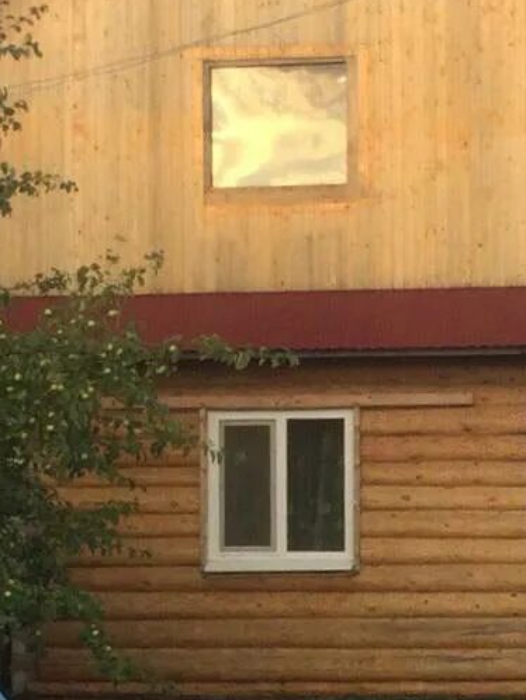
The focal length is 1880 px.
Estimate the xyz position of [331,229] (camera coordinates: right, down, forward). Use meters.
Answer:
(0.56, -0.98, 15.39)

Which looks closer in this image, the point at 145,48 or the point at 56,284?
the point at 56,284

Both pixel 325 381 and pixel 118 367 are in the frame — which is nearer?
pixel 118 367

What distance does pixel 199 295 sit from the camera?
50.5 ft

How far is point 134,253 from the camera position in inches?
617

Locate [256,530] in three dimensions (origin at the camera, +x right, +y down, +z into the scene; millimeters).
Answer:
(-53, 1499, 15582)

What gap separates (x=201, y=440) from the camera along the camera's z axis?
47.4 feet

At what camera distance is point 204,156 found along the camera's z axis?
15.7 m

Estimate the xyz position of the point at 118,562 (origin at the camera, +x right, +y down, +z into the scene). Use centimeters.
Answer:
(-119, 176, 1551)

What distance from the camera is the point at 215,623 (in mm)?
15404

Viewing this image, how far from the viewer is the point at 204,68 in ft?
52.1

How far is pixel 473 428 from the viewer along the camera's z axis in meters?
15.2

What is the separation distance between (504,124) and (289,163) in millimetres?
1797

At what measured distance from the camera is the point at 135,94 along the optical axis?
52.2 feet

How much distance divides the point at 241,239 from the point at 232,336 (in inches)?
36.6

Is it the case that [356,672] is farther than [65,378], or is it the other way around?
[356,672]

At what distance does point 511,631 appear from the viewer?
49.4 feet

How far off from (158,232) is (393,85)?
2277 millimetres

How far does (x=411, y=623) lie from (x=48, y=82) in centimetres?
545

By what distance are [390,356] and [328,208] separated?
1336 mm

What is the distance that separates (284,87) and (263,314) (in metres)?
2.03
